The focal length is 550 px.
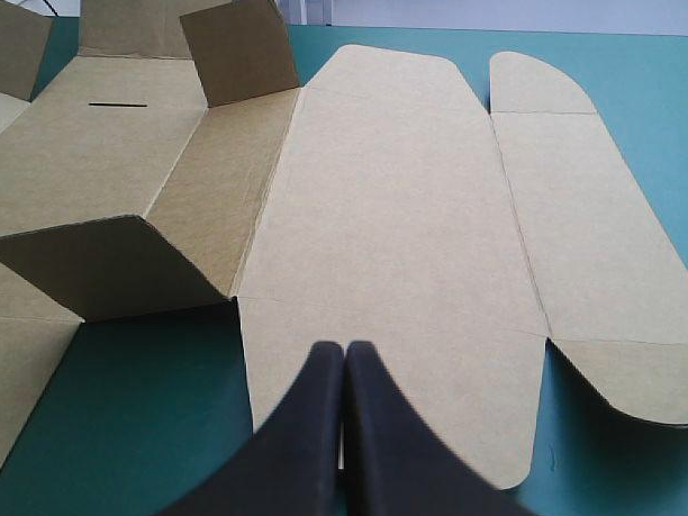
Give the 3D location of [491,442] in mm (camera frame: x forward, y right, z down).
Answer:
(272, 71, 88)

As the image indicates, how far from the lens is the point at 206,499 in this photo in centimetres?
6.5

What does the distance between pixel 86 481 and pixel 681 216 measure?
416 millimetres

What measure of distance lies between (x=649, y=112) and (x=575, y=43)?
156 mm

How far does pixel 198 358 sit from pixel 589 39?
1.869 ft

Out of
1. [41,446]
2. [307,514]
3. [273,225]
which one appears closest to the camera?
[307,514]

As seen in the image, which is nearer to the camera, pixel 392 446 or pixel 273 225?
pixel 392 446

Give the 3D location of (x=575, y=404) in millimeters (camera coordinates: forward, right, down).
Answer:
(296, 120, 76)

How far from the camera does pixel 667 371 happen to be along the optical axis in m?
0.293

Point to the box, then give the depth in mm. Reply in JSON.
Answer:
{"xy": [395, 192], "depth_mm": 404}

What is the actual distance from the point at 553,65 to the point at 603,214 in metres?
0.259

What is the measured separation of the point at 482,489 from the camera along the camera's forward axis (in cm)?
7.0

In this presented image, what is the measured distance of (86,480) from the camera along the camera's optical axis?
10.49 inches

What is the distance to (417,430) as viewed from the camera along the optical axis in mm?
85

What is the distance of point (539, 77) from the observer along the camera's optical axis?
1.821ft

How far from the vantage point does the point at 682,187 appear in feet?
1.428

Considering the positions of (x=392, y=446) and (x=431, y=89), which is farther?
(x=431, y=89)

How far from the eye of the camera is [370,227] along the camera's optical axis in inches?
14.91
